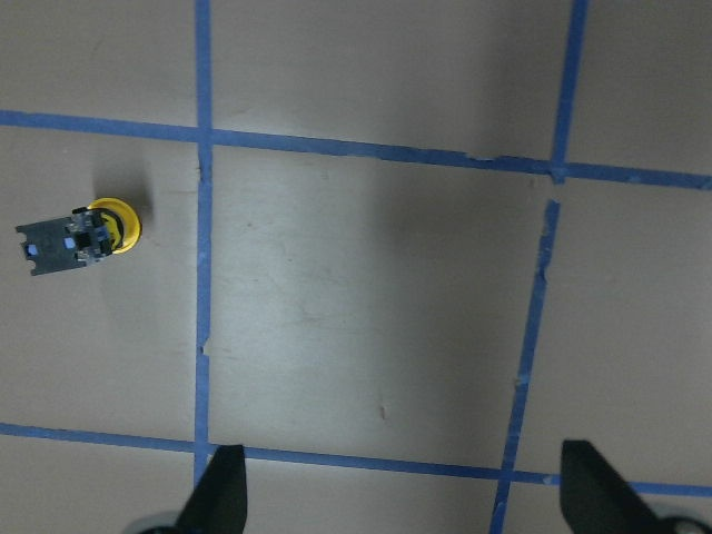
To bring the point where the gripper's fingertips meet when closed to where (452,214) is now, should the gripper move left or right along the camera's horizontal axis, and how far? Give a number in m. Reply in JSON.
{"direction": "right", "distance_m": 0.052}

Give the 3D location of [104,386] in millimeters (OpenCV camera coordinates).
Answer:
(-193, 89, 391)

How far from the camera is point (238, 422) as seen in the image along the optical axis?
1.306 ft

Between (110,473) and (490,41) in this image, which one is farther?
(110,473)

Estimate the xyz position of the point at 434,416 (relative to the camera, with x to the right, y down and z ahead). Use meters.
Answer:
(0.058, 0.113, 0.396)

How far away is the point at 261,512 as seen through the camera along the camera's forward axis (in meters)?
0.42

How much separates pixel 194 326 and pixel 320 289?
98 millimetres

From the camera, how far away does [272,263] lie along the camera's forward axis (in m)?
0.37

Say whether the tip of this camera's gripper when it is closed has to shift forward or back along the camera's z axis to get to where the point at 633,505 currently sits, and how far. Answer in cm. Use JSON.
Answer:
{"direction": "back", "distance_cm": 5.0}

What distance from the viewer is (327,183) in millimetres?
353

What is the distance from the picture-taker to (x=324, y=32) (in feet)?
1.08

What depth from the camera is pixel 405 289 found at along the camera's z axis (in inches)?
14.63

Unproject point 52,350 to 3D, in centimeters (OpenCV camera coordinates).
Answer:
(-22.8, 6.1, 38.4)

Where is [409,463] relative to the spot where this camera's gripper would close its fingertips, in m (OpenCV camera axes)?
(0.028, 0.096, 0.246)

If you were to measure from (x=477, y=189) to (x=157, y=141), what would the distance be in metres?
0.22

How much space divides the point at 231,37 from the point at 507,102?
7.24 inches

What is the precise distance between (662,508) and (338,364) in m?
0.29

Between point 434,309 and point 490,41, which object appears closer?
point 490,41

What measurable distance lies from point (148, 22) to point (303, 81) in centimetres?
10.4

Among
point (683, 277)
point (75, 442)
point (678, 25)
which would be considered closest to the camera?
point (678, 25)

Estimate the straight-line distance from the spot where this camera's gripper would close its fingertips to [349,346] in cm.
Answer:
22.3

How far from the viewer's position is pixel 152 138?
1.136ft

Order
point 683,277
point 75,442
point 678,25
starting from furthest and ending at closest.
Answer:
point 75,442
point 683,277
point 678,25

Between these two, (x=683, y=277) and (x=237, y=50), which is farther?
(x=683, y=277)

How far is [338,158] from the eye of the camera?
1.144ft

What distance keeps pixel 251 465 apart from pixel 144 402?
0.318 ft

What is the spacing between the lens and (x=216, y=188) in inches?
13.94
